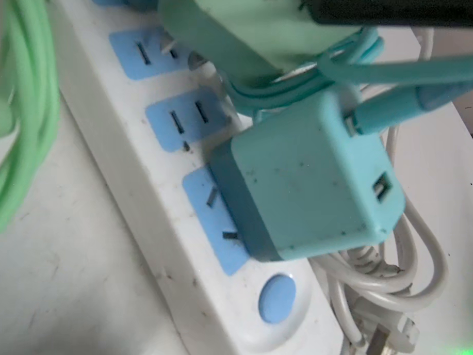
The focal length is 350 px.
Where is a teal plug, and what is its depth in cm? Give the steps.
Pixel: (306, 182)
Edge pixels: (232, 216), (385, 152)
Apparent size = √((385 − 232)² + (216 − 152)²) = 166 px
Real size ≈ 4.8 cm
Depth = focal length × real size / apparent size = 350 × 4.8 / 166 = 10.1 cm
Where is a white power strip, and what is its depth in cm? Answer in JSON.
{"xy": [148, 148], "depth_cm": 10.5}
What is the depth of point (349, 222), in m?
0.092
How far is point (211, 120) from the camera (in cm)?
12.2
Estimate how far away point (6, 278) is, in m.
0.099
